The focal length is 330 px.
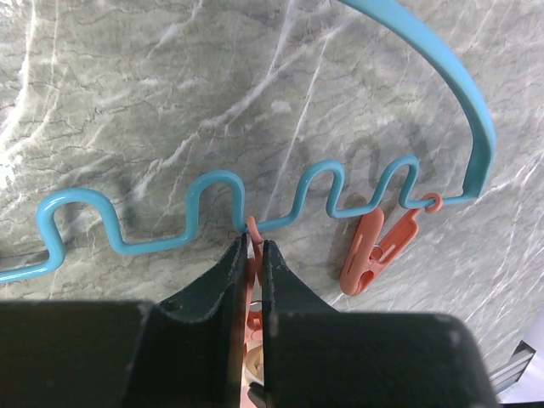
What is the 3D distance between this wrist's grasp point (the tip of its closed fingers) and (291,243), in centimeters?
3.4

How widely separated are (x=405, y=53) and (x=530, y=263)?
0.308 m

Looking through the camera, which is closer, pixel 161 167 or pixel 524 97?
pixel 161 167

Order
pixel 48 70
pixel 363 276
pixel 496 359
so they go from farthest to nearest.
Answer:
pixel 496 359, pixel 363 276, pixel 48 70

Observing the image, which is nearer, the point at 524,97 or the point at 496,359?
the point at 524,97

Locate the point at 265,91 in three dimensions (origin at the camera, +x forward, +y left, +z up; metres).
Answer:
(0.133, 0.002, 0.046)

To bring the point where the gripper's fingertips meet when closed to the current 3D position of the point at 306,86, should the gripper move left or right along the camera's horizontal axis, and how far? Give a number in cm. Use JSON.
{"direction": "right", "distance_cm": 2.1}

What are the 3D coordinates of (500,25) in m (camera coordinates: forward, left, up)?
(0.171, -0.119, 0.094)

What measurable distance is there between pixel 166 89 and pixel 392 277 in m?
0.196

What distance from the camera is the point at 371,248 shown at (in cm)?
19.2

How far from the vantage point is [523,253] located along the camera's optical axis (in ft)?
1.052

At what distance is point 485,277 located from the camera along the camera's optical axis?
1.015ft

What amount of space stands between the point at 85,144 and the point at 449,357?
0.396ft

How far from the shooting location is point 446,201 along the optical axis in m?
0.208

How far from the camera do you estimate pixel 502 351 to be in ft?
1.462

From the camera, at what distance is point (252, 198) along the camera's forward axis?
15.4cm

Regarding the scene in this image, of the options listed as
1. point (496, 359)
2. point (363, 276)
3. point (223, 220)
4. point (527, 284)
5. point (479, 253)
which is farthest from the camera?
point (496, 359)

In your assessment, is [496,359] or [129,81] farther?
[496,359]

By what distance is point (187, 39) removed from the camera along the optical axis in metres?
0.112

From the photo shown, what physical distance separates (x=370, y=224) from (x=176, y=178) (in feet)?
0.362

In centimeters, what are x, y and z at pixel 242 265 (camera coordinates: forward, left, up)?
(10.7, 0.9, -1.9)

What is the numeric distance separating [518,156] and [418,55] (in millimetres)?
139

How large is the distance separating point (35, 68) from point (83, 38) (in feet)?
0.055

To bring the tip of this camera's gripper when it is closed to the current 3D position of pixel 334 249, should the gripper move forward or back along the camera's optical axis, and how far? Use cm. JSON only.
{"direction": "forward", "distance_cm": 4.6}

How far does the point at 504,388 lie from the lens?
540 mm

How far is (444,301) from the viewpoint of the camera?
0.963ft

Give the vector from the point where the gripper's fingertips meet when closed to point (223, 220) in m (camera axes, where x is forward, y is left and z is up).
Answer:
(0.003, 0.016, 0.011)
